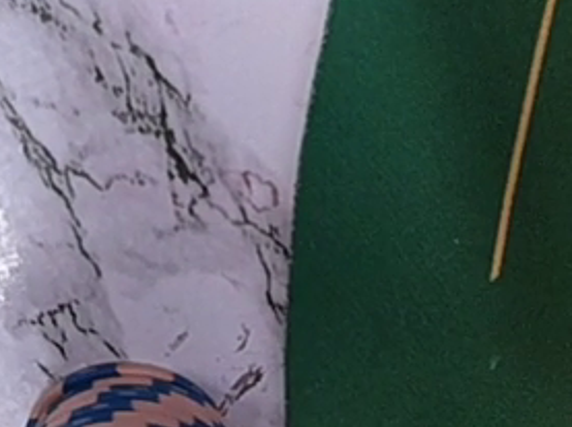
Give the depth of the point at 203,415 relative to the camera. -> About 11.6 cm
Please report the distance between the lens and the point at 40,153. -> About 11.2 cm
how far between the point at 506,254 and the point at 203,415 -> About 6.0 cm
